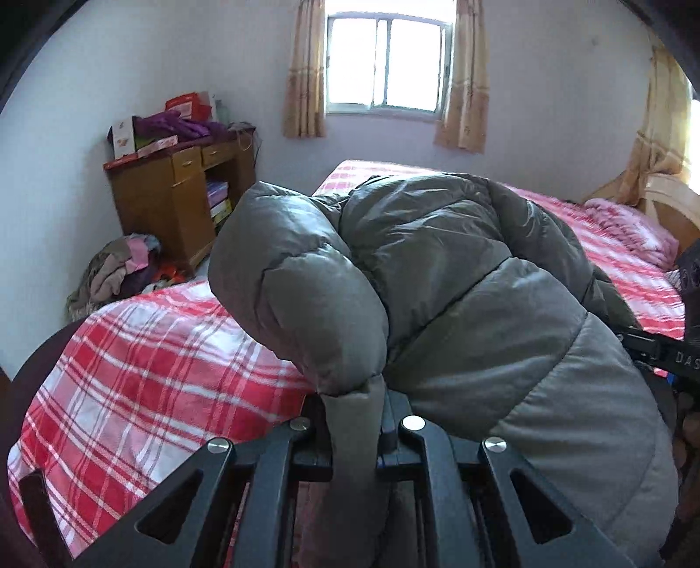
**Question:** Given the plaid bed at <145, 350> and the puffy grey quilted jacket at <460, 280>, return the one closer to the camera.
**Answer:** puffy grey quilted jacket

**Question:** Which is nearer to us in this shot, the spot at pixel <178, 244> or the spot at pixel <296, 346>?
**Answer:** spot at pixel <296, 346>

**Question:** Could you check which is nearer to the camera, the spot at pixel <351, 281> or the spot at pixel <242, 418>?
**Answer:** spot at pixel <351, 281>

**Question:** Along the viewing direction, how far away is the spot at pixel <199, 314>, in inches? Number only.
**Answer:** 12.6

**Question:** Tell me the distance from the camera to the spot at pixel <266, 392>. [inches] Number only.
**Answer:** 9.4

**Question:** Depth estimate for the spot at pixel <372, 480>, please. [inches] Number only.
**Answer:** 2.9

